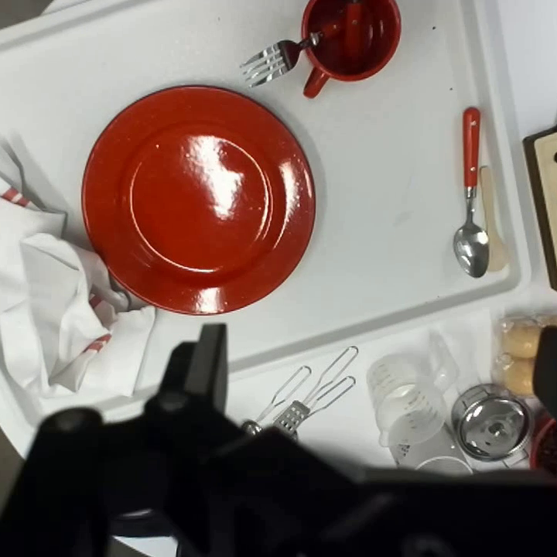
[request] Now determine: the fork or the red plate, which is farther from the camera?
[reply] red plate
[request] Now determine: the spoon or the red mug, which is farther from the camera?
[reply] spoon
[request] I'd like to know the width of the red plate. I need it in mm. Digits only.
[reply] 254
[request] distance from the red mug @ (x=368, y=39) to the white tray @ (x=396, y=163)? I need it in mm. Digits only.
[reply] 140
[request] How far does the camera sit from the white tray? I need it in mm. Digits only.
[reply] 636
